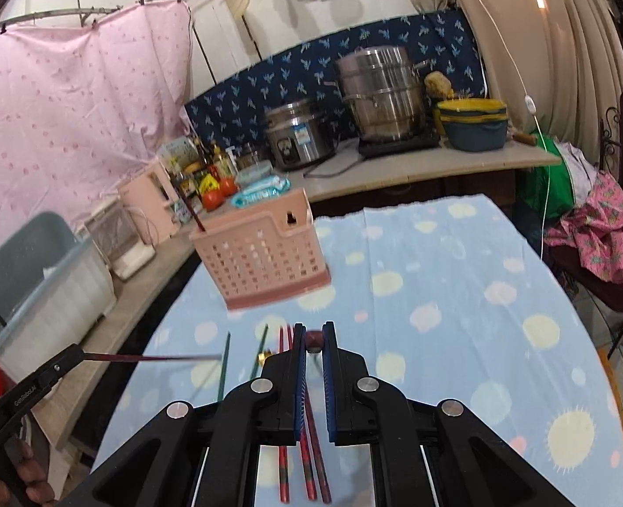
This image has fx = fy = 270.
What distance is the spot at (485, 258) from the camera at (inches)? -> 14.1
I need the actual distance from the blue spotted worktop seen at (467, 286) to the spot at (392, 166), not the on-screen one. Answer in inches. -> 20.3
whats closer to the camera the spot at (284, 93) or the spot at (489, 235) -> spot at (489, 235)
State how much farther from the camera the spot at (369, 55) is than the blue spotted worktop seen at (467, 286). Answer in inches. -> 13.2
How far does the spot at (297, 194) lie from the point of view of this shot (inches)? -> 16.5
